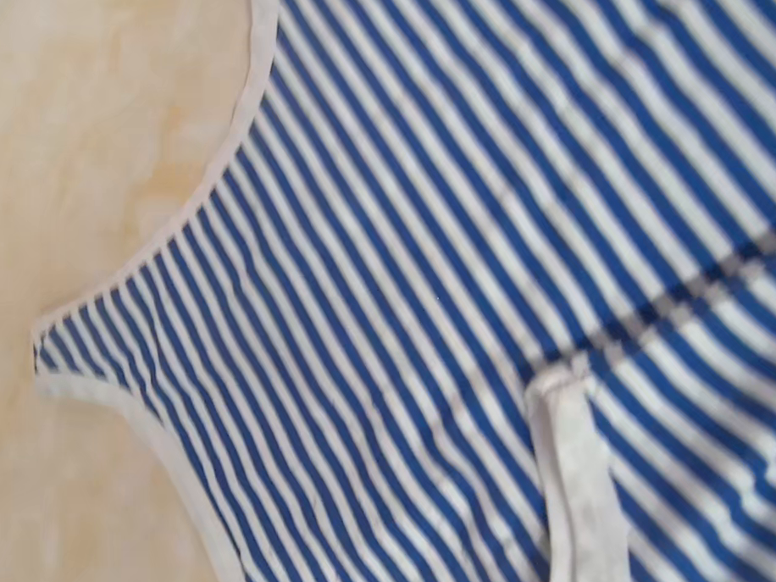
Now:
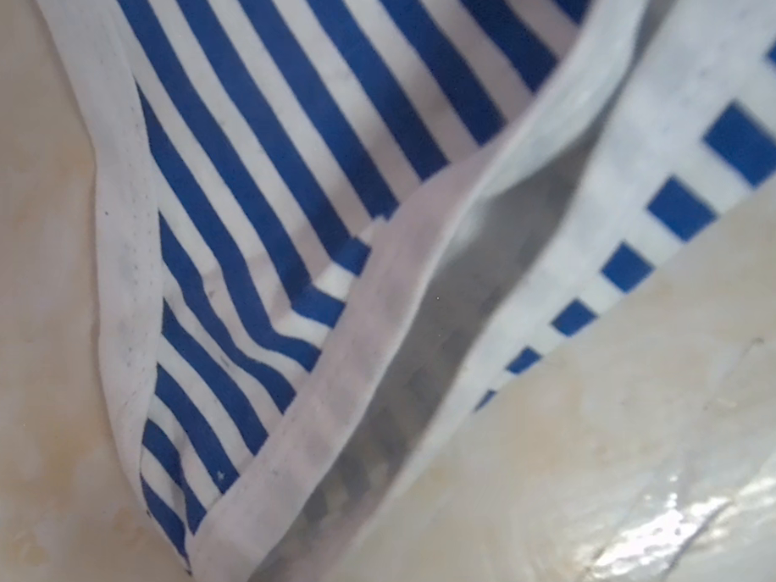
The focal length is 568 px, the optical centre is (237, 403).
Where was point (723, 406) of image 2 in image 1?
out of view
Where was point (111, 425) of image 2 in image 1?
out of view
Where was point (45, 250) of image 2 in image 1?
out of view
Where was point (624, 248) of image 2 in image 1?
out of view
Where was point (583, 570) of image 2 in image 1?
out of view
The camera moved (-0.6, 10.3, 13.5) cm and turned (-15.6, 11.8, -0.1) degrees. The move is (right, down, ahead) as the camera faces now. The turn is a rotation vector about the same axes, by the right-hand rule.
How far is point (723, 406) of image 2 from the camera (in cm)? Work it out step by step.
In image 1: out of view, so can't triangulate
Depth by eye ≈ 9.3 cm
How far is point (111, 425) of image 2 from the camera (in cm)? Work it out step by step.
In image 1: out of view, so can't triangulate
Depth by eye ≈ 12.8 cm
